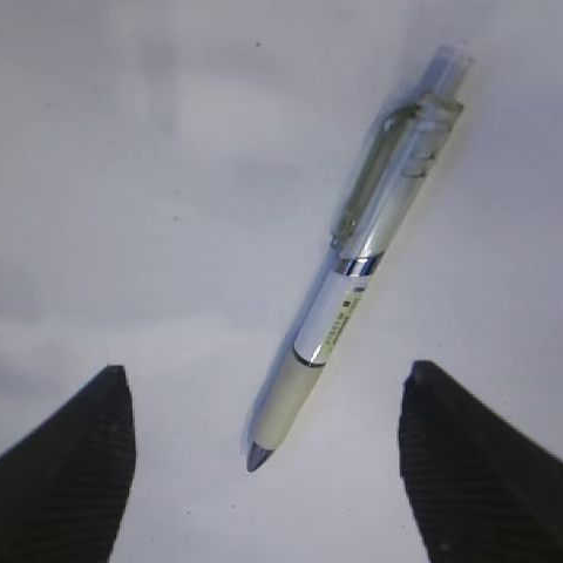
With a tolerance of 37 mm, is the gripper pointed at the pen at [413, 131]? Answer in JSON.
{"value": false}
The pen — how far ahead of the fingertips along the approach axis? I need it in millimetres. Answer in JSON.
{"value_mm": 41}
